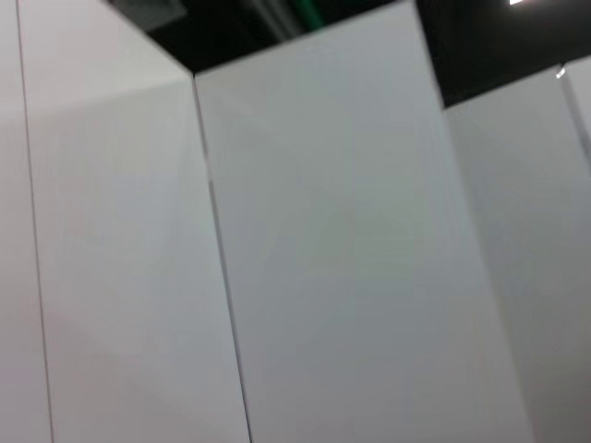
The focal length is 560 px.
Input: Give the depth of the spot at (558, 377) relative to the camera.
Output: I'd estimate 1.19 m.
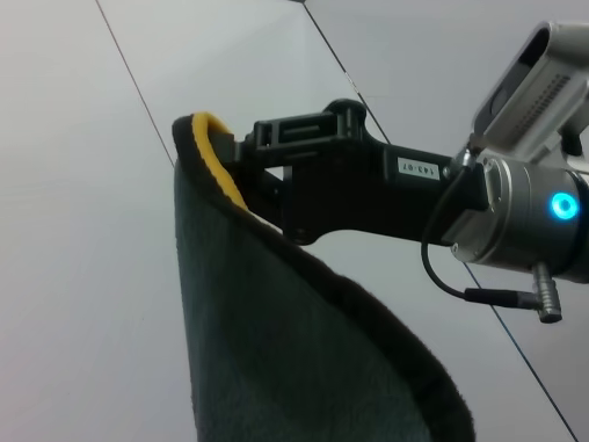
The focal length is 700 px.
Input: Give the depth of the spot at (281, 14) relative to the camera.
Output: I'd estimate 0.97 m.
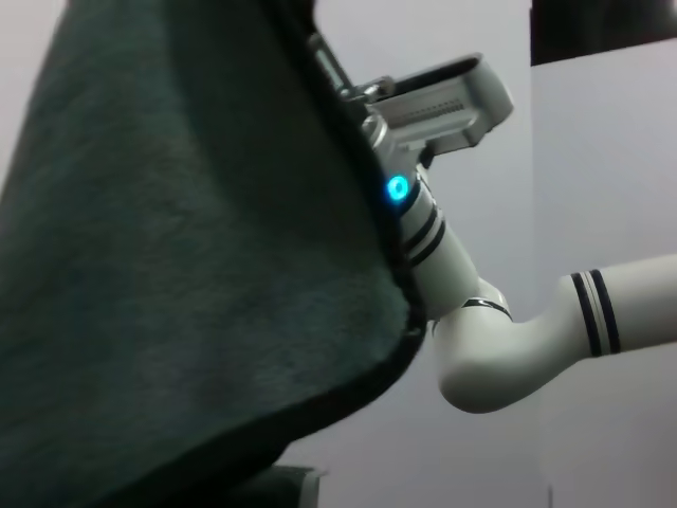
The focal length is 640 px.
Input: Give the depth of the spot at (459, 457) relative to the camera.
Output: I'd estimate 0.73 m.
